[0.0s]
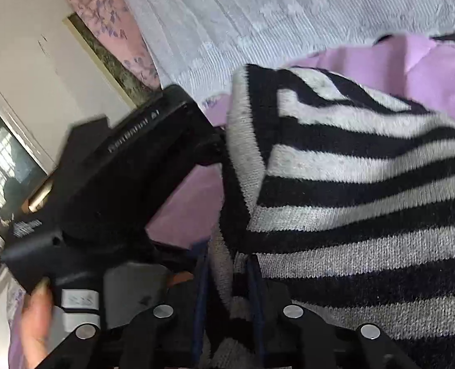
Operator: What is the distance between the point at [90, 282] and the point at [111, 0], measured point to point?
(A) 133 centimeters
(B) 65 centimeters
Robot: A
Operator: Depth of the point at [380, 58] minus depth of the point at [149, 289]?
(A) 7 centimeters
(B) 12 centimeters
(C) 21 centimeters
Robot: C
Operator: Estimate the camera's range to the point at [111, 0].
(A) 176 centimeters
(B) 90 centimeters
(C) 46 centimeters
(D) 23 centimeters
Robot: B
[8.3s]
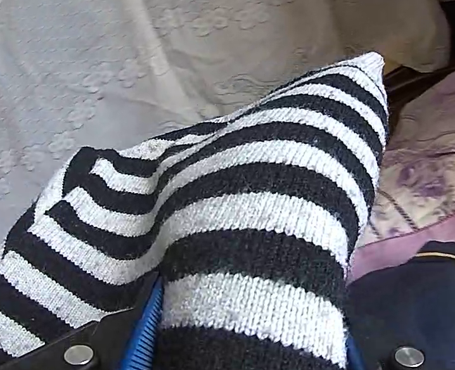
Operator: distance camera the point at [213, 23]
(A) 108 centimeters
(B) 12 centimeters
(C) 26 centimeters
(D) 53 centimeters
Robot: D
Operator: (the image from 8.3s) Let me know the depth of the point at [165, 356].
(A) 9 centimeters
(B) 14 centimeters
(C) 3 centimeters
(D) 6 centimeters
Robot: A
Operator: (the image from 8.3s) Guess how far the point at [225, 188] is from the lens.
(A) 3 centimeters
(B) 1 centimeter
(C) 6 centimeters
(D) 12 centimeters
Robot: D
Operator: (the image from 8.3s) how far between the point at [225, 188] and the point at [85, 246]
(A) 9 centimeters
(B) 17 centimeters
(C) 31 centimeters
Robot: A
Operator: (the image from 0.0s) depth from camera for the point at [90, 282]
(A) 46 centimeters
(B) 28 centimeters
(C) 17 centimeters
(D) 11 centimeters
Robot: D
